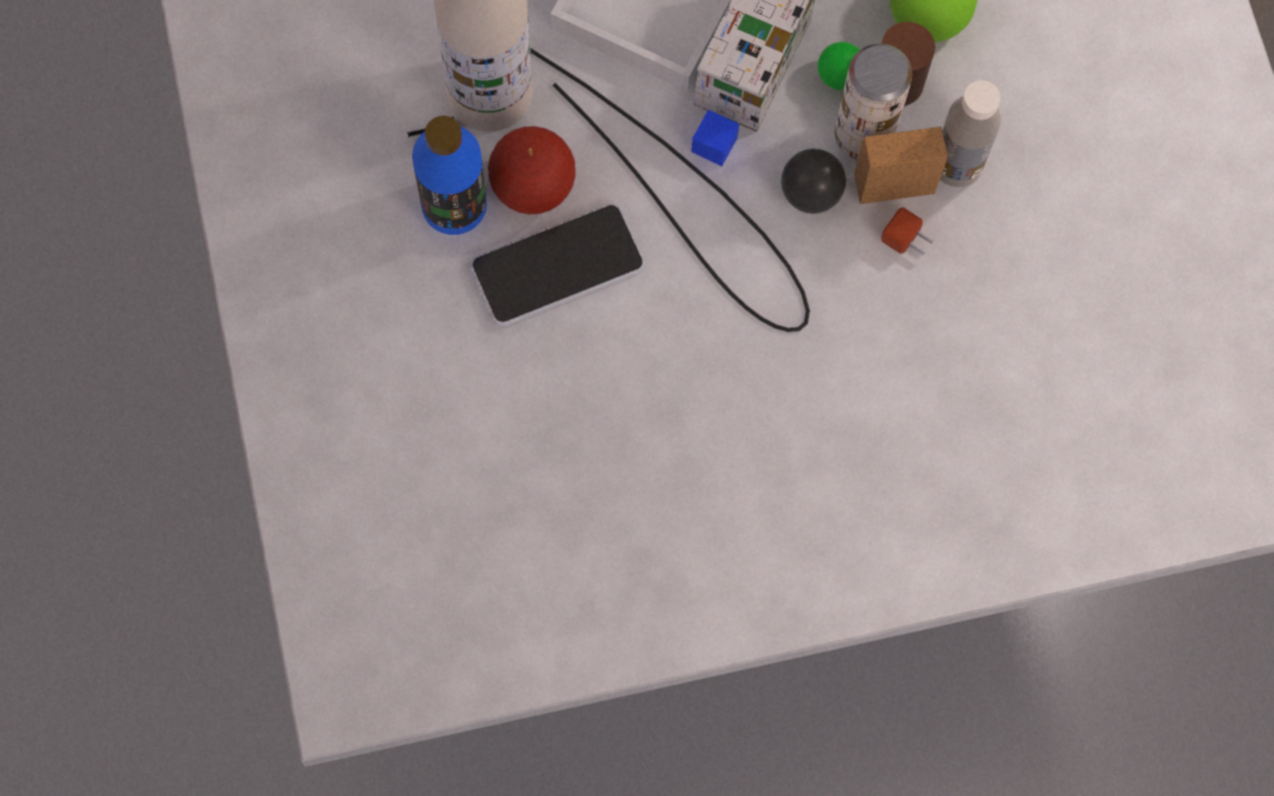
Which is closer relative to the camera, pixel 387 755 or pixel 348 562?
pixel 348 562

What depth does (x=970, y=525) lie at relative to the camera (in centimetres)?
199.9

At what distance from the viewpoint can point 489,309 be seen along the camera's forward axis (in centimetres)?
204.3

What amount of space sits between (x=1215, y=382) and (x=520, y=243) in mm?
613

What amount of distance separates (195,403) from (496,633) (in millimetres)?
1087

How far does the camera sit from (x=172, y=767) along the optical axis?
9.210ft

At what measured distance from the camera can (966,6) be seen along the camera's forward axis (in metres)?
2.081

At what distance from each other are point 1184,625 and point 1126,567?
0.934 m

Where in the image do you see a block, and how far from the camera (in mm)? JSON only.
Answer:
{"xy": [715, 137], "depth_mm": 2069}

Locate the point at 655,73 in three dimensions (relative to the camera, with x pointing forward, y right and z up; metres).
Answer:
(2.113, 0.016, 0.290)

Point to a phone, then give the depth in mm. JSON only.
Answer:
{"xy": [556, 265], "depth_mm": 2055}

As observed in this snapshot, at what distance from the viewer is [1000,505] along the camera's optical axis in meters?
2.004

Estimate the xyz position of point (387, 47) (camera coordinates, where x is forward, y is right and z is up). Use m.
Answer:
(2.124, -0.224, 0.315)

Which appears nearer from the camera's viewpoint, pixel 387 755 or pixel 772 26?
pixel 772 26

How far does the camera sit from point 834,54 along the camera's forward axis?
208.3 centimetres

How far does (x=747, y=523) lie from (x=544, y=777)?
907 millimetres

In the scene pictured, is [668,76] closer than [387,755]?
Yes

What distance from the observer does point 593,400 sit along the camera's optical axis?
2027mm

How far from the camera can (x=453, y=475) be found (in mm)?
2005
